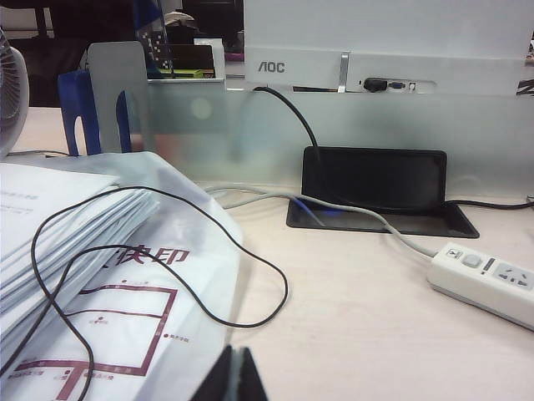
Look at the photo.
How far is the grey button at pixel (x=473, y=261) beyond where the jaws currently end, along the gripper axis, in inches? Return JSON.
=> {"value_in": 10.0}
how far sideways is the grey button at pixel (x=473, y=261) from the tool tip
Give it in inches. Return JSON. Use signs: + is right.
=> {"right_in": 8.4}
